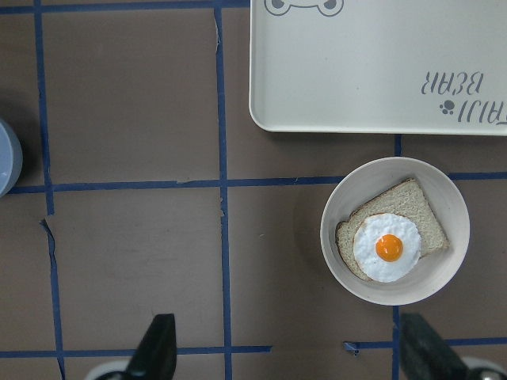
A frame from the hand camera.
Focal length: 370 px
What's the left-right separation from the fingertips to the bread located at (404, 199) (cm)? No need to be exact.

18 centimetres to the right

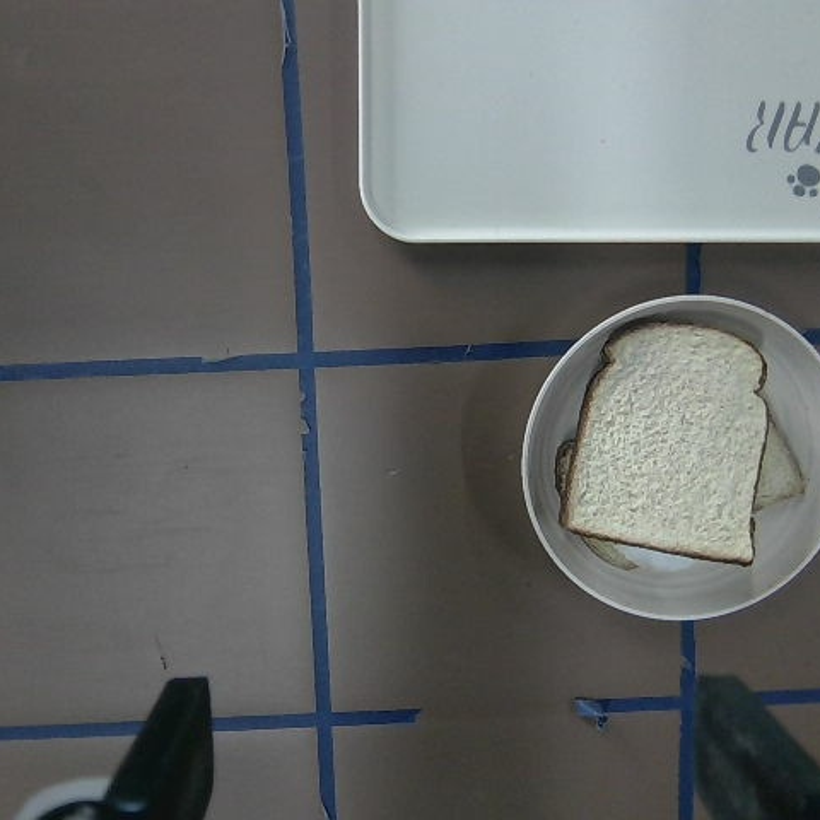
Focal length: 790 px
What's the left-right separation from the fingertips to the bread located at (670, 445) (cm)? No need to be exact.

15 centimetres to the right

